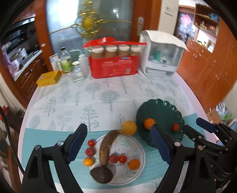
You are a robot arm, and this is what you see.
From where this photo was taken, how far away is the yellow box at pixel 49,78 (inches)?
Around 18.5 inches
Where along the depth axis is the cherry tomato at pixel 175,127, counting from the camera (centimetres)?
Around 31.9 centimetres
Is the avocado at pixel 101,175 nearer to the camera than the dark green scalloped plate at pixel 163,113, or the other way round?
The avocado
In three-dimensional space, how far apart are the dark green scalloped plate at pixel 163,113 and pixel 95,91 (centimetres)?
Around 35.5 centimetres
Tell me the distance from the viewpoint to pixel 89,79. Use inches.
Around 20.8 inches
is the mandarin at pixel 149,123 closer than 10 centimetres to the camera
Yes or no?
No
